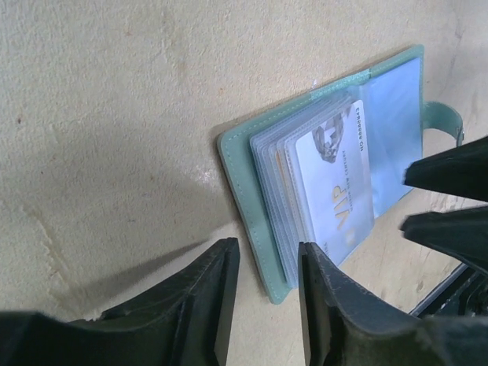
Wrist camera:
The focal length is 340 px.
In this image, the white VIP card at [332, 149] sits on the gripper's right.
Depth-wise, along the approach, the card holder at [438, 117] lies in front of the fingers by 13.1 centimetres.
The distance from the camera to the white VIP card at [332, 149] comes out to 16.9 centimetres.
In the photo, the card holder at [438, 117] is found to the right of the gripper.
